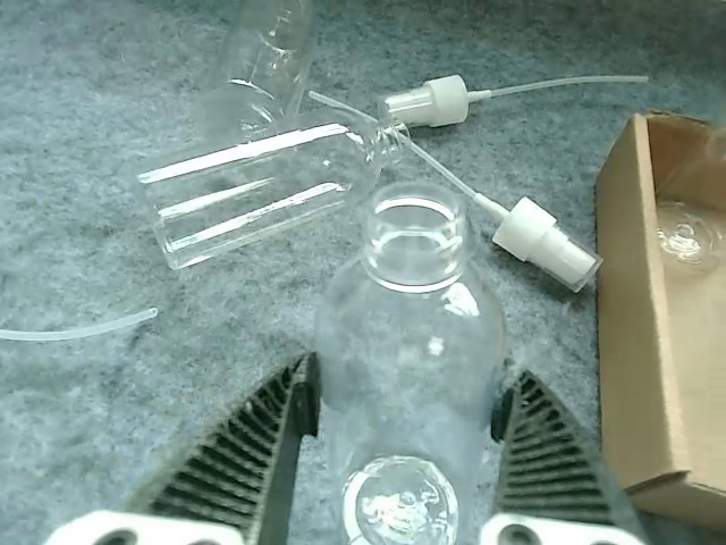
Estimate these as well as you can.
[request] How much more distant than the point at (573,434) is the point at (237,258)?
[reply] 11.8 centimeters
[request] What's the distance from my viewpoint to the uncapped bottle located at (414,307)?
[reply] 10.9 centimeters
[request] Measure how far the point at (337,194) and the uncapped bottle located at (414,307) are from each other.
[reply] 13.8 centimeters
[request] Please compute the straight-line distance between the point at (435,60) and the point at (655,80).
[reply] 13.6 centimeters
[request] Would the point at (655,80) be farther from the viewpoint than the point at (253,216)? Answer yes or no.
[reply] yes
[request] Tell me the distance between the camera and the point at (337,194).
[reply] 23.7 centimeters
